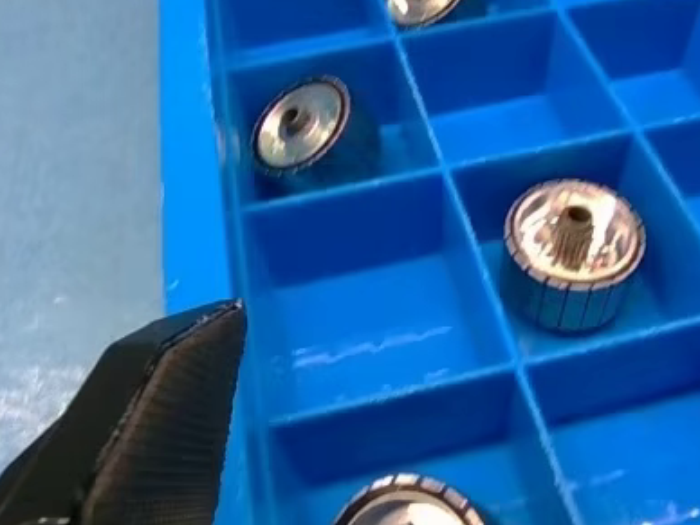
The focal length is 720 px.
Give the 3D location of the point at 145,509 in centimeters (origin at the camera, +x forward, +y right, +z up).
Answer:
(7.2, -2.0, -2.4)

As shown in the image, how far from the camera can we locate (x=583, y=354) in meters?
0.164

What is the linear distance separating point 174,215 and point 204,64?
0.180 ft

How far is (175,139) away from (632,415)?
0.455ft

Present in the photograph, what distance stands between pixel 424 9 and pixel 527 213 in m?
0.097

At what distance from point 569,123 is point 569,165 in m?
0.039

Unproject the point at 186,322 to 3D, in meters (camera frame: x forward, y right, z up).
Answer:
(0.092, -0.020, -0.007)

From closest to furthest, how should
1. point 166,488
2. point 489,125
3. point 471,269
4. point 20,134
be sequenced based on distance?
point 166,488 < point 471,269 < point 489,125 < point 20,134

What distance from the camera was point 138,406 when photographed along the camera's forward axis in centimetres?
7.2

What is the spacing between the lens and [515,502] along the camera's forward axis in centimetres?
17.2

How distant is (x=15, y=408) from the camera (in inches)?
9.31

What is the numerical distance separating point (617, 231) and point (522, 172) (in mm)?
32

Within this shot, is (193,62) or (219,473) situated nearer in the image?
(219,473)

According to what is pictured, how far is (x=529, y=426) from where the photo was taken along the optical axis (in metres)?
0.160

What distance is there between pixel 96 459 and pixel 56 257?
0.725 feet

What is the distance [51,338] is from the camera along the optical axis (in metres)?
0.251

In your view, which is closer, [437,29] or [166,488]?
[166,488]

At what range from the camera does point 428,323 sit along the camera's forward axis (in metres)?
0.208

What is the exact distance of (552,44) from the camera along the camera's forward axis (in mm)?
234

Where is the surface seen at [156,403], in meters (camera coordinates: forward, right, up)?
(0.075, -0.020, -0.014)

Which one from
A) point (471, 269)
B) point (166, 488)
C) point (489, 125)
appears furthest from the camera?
point (489, 125)

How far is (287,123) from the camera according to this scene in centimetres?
22.3

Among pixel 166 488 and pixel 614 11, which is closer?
pixel 166 488
